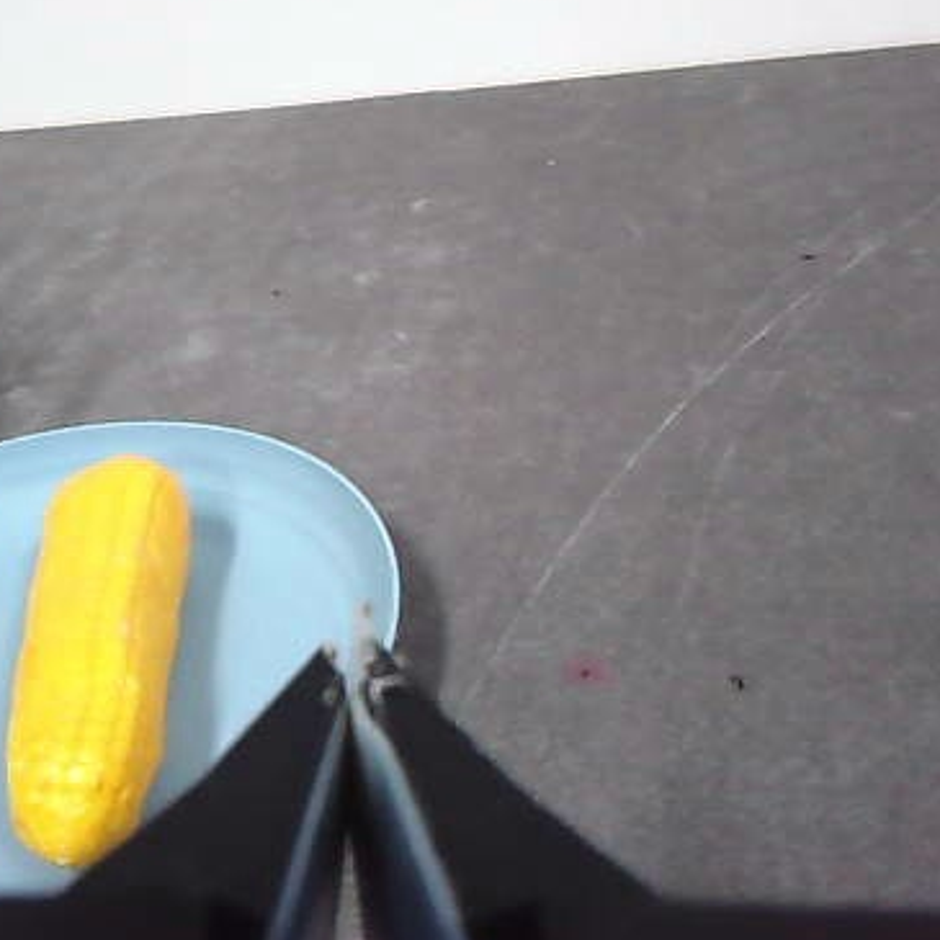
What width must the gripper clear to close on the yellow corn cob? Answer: 3.6 cm
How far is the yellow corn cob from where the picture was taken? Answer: 25.9 cm
